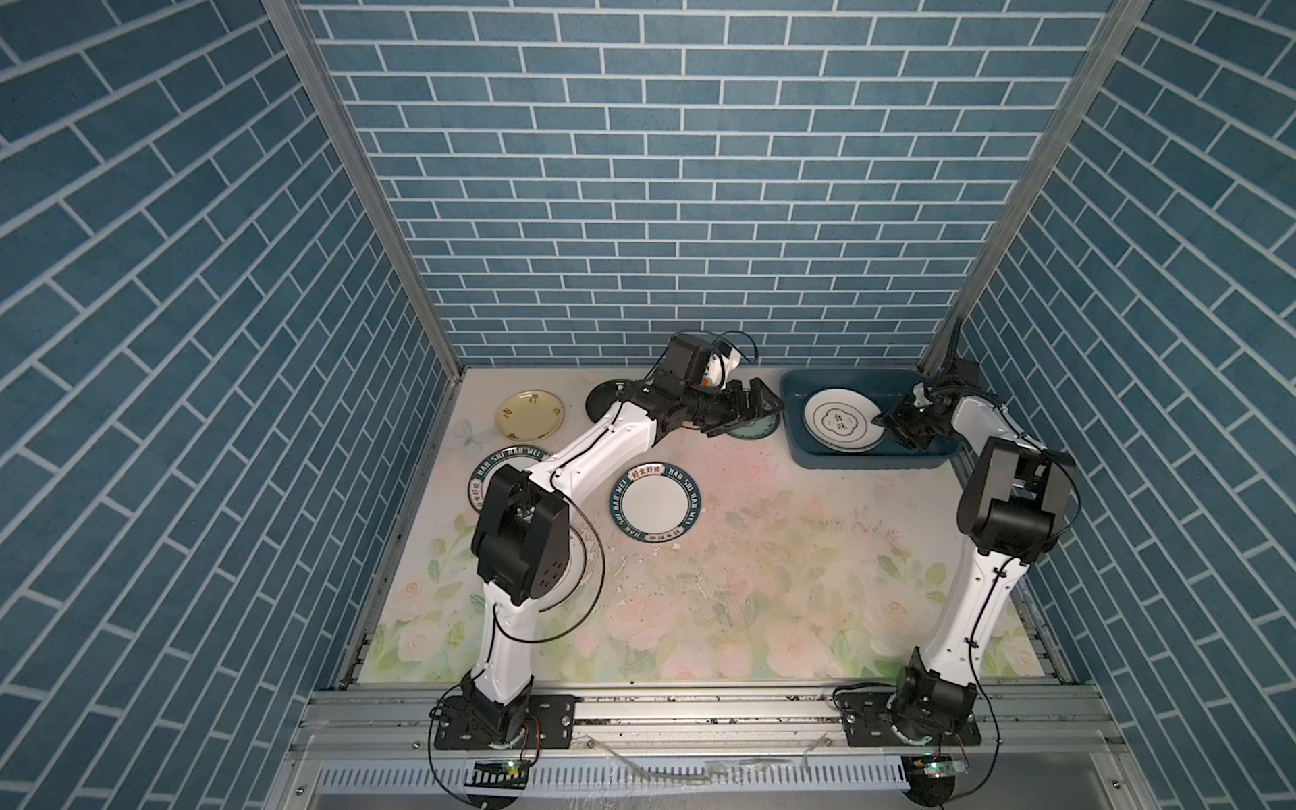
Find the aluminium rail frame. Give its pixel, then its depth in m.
(635, 748), 0.740 m
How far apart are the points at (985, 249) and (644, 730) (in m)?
1.096
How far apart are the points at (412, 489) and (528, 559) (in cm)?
70.5
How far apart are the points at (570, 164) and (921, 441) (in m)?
0.839
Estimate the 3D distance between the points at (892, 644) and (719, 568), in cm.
31.2
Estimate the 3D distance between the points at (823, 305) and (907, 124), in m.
0.388
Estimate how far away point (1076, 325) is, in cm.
82.1
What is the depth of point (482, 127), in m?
0.857
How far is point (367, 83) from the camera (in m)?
0.806
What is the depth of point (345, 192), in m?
0.888
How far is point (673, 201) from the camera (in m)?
0.953
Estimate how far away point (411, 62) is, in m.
0.784
